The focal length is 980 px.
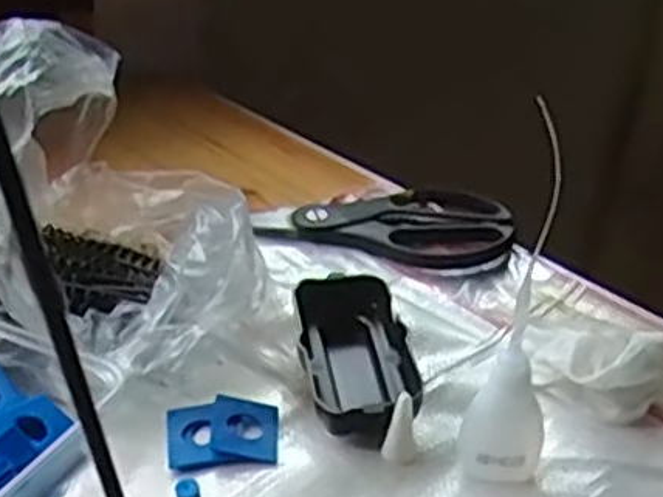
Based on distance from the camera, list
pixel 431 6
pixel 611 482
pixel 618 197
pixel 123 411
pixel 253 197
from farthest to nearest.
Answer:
pixel 618 197 → pixel 431 6 → pixel 253 197 → pixel 123 411 → pixel 611 482

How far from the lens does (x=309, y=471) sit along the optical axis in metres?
0.441

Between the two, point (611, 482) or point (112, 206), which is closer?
point (611, 482)

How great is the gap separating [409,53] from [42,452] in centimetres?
133.6

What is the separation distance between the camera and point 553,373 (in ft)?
1.600

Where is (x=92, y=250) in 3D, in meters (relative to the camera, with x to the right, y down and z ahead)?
(-0.141, 0.001, 0.570)

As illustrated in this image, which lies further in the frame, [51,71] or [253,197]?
[253,197]

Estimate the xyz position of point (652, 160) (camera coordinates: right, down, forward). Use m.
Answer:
(0.555, -0.151, 1.765)

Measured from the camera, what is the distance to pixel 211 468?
43.8 cm

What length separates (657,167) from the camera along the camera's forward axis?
1772 mm

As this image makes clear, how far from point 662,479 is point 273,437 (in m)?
0.175

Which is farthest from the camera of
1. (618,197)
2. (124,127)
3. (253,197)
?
(618,197)

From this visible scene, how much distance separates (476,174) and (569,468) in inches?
53.55

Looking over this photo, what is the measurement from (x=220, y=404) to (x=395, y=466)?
90 millimetres

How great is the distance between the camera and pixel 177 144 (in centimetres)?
72.9

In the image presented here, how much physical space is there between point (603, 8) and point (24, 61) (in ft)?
4.090

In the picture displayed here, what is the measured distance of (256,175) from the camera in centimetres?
69.5

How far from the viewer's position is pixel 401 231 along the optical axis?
0.617 m

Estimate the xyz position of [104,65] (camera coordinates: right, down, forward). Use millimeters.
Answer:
(-129, -104, 557)

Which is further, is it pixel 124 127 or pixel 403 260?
pixel 124 127

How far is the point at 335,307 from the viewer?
1.750 ft

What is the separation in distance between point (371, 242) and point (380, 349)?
0.109 meters

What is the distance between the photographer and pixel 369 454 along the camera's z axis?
1.489 ft
